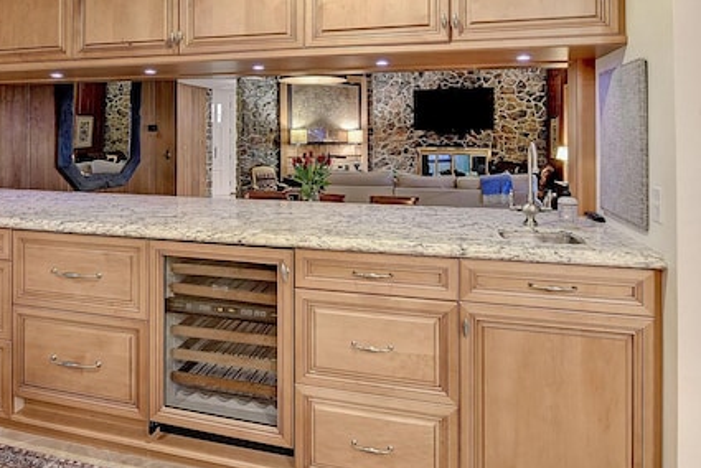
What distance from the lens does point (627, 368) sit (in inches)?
70.6

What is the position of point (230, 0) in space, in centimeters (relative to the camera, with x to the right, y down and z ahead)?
(-52, -101, 228)

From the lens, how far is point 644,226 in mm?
1893

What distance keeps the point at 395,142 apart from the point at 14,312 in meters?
7.16

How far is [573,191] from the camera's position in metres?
2.54

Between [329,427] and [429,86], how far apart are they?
760cm

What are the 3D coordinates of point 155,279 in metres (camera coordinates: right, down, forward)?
(-0.76, 0.18, 2.10)

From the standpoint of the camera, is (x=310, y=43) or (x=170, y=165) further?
(x=170, y=165)

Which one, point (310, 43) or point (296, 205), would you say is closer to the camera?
point (310, 43)

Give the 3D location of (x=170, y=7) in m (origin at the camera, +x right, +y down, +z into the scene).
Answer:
(-0.80, -1.01, 2.34)

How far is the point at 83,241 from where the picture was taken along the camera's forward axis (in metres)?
2.15

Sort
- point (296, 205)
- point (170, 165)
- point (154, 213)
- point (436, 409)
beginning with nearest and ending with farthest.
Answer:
1. point (436, 409)
2. point (154, 213)
3. point (296, 205)
4. point (170, 165)

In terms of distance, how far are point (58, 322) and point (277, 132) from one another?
670 cm

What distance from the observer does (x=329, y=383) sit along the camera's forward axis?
1988 millimetres

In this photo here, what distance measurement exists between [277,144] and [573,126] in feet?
21.4

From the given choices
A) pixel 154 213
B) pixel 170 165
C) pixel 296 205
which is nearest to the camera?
pixel 154 213

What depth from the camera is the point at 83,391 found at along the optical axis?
223cm

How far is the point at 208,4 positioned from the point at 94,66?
2.14 ft

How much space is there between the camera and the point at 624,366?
1796 mm

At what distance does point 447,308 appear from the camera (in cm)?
187

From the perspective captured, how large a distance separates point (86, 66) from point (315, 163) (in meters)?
1.78

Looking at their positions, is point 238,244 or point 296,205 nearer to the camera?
point 238,244

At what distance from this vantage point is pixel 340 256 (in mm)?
1929
